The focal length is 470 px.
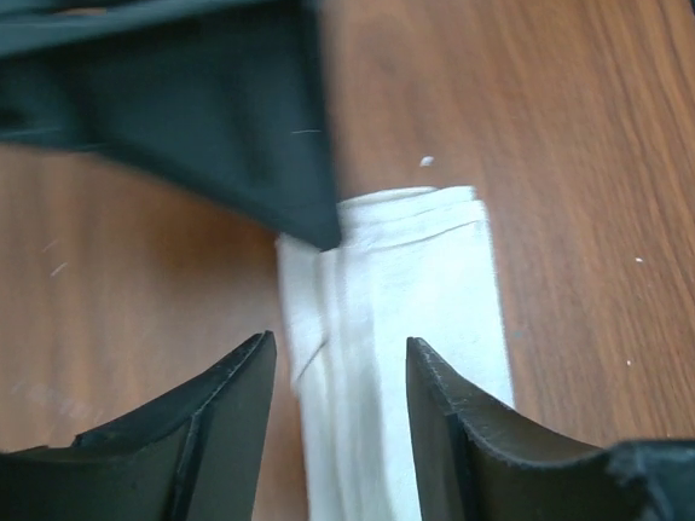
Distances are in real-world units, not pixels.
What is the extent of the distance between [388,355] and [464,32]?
17.1 centimetres

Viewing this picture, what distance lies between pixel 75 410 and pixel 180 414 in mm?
146

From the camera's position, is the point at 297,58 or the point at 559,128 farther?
the point at 559,128

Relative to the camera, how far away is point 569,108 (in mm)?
234

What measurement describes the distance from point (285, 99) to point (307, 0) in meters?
0.025

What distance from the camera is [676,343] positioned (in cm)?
20.8

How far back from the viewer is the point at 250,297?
8.31 inches

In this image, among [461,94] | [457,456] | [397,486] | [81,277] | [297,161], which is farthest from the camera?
[461,94]

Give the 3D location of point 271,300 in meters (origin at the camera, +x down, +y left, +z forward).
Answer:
(0.018, 0.034, 0.211)

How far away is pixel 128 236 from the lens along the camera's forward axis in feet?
0.711

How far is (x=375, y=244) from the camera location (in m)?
0.202

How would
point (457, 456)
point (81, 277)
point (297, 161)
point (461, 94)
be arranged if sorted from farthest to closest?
point (461, 94)
point (81, 277)
point (297, 161)
point (457, 456)

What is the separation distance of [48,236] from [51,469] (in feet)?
0.679

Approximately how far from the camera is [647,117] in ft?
0.766

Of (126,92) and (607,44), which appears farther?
(607,44)

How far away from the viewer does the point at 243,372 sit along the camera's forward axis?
110 mm

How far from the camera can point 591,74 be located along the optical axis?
238 millimetres

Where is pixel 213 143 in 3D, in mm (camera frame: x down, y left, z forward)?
(-30, 35, 123)

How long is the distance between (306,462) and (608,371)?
0.456 feet

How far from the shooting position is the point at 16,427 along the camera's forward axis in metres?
0.198

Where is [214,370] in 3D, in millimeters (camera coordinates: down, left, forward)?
(26, 31, 112)

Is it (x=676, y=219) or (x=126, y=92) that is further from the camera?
(x=676, y=219)

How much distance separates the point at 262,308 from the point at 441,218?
0.289ft
